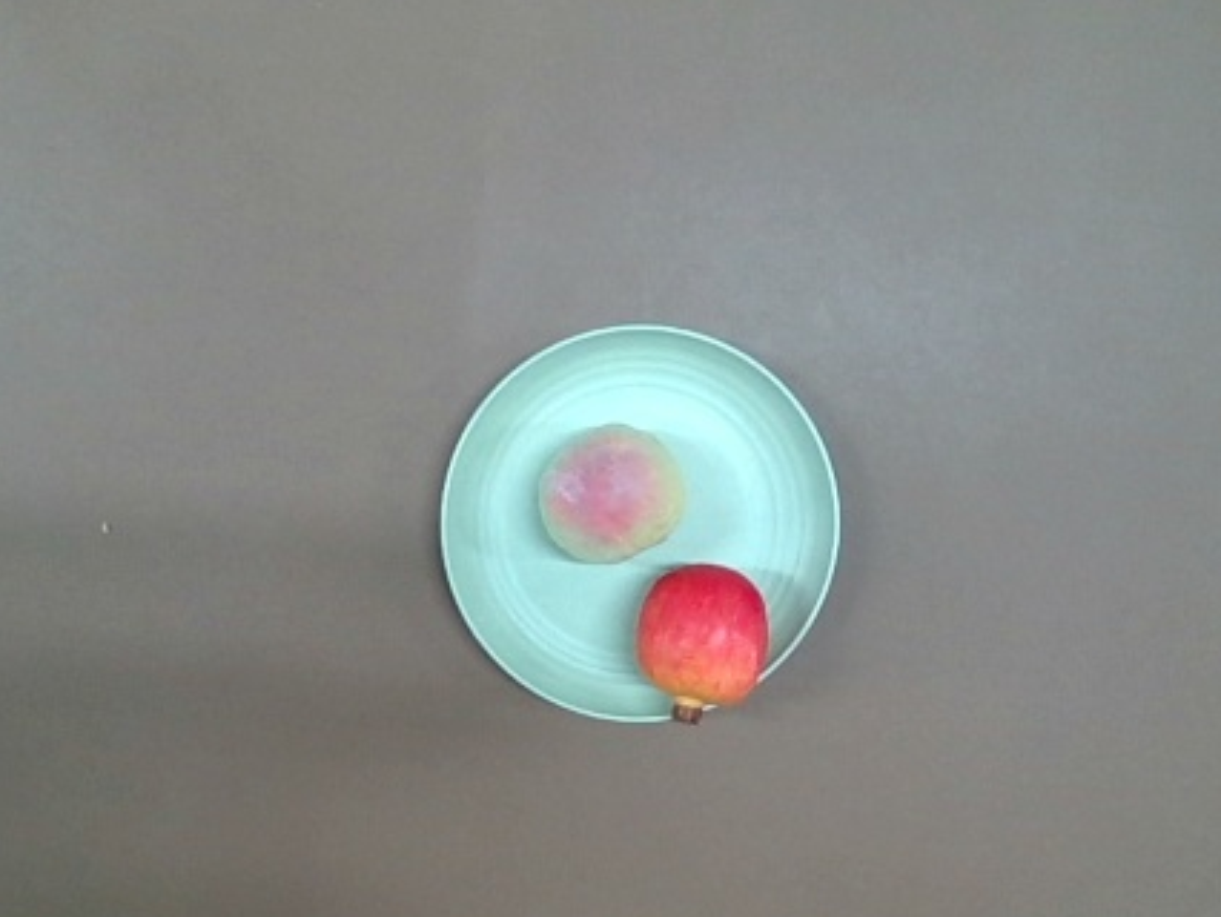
Q1. How far is the red fruit at pixel (x=706, y=611) from me, looking through this camera (inches)? Round it.
A1. ~23 in.

Q2. how far the green plate at pixel (x=551, y=617) from the red fruit at pixel (x=706, y=611)
(in inches) Round it.
A2. ~4 in.

Q3. Jaw opening for the red fruit at pixel (x=706, y=611) (inches)? Round it.
A3. ~3 in.

Q4. Quick one: depth of the green plate (inches)? Round it.
A4. ~26 in.

